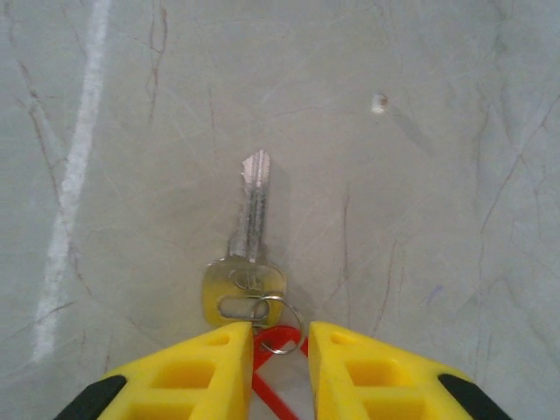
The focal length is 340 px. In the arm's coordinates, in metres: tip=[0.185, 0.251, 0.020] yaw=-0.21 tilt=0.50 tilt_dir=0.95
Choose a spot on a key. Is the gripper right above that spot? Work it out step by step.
Key: pixel (243, 276)
Spot straight below the gripper: (273, 326)
Gap right in the picture ≈ -0.008 m
Gap up in the picture ≈ 0.016 m
Picture right, in the arm's axes = (cos(yaw), sin(yaw)) = (cos(-0.21), sin(-0.21)) = (0.978, -0.208)
Picture up, in the arm's axes = (-sin(yaw), cos(yaw)) = (0.208, 0.978)
Move = gap right * picture right + gap up * picture up = -0.008 * (0.978, -0.208) + 0.016 * (0.208, 0.978) = (-0.004, 0.017) m
Goal = tip + move = (0.185, 0.251) + (-0.004, 0.017) = (0.181, 0.268) m
Distance to move = sqrt((-0.004)^2 + 0.017^2) = 0.017 m
Lined up (within 0.02 m)? 0.017 < 0.02, so yes
